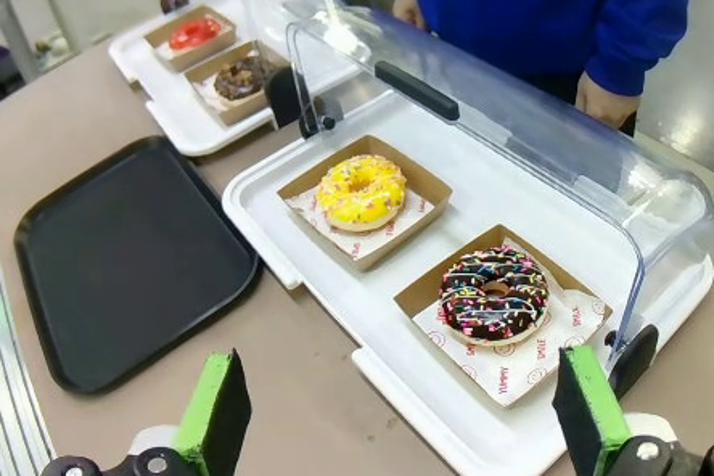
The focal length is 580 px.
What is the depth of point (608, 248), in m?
0.545
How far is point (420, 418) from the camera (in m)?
0.420
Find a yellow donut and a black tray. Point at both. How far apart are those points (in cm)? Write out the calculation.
Yellow donut: at (361, 195), depth: about 58.3 cm
Black tray: at (132, 254), depth: about 59.9 cm
Gap across the image: about 28.1 cm
Depth gap = 59.9 - 58.3 = 1.6 cm
Straight-line distance = sqrt(gap across the image^2 + depth gap^2) = sqrt(28.1^2 + 1.6^2) = 28.1 cm
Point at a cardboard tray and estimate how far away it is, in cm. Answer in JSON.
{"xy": [422, 179], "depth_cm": 60.1}
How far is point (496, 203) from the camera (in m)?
0.605
